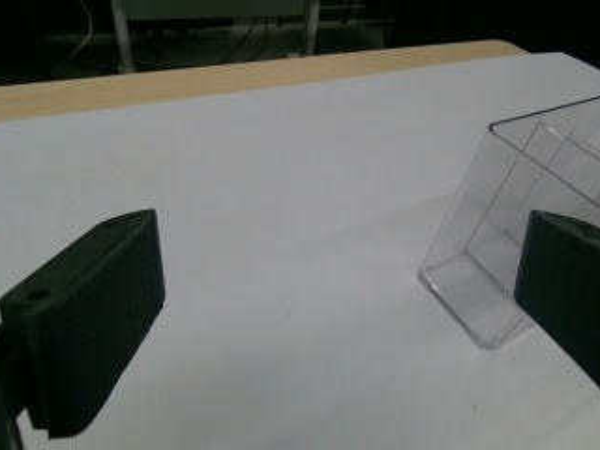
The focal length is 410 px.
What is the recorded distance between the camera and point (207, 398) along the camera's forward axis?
182 millimetres

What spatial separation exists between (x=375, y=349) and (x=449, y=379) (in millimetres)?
38

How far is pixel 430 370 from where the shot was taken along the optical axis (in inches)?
7.88

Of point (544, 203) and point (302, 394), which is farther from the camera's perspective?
point (302, 394)

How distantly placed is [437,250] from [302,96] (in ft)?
0.689

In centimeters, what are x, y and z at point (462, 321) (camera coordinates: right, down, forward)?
(9.0, 5.4, 22.3)

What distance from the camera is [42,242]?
23.0 centimetres

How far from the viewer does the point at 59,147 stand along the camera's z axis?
289mm

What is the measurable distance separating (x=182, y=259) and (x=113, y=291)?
163mm

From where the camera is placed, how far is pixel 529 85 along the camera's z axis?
461 millimetres

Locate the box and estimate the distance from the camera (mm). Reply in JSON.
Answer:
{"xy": [492, 237], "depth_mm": 200}

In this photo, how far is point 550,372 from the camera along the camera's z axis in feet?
0.670

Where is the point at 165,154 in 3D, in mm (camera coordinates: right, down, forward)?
(-97, -51, 297)

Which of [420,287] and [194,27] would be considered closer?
[420,287]

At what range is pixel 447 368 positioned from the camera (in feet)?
0.659

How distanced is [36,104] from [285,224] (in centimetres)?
25.5

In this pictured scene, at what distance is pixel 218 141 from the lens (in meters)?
0.316

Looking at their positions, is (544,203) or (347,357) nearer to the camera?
(544,203)
